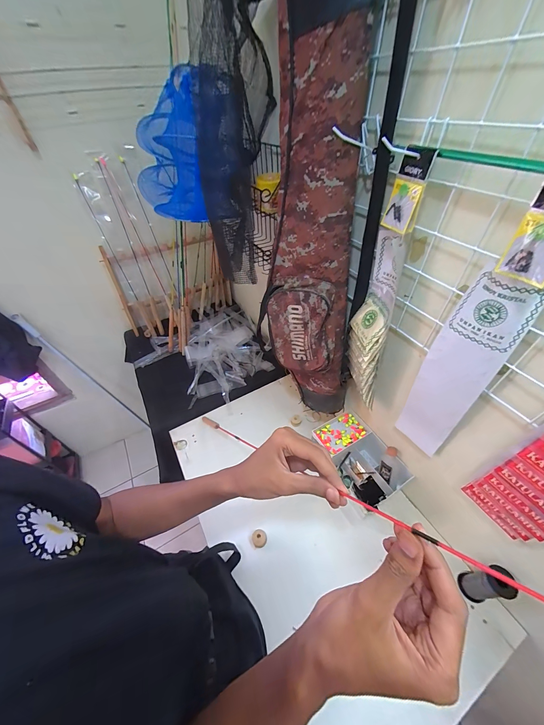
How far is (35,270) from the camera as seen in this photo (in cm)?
101.0

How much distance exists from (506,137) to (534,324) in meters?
0.210

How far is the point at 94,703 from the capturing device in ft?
0.598

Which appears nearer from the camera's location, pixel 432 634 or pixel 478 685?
pixel 432 634

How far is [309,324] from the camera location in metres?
0.566

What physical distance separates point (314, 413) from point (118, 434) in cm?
124.2

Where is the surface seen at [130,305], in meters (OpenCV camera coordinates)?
(-0.587, -0.236, 1.093)

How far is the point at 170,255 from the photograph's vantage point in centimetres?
106.6

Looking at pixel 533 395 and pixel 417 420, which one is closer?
pixel 533 395

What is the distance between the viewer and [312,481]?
27.9 cm

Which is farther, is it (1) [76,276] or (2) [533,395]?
(1) [76,276]

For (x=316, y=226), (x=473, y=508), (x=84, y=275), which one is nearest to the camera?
(x=316, y=226)

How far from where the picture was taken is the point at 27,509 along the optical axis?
0.237 metres

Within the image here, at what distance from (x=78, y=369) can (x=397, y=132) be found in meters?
1.369

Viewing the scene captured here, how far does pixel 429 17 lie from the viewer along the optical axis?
11.99 inches

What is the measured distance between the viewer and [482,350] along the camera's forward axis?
1.200 ft

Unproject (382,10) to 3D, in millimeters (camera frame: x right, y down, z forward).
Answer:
(140, -446, 334)

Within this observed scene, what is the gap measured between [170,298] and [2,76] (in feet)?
2.196

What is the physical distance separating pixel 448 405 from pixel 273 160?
2.289ft

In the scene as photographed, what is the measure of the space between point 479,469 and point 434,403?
0.136 meters

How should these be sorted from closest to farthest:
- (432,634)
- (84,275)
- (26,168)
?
(432,634) → (26,168) → (84,275)

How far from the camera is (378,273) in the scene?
0.485 m

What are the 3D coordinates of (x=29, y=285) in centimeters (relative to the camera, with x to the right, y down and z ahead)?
(-96.2, -30.3, 104.1)
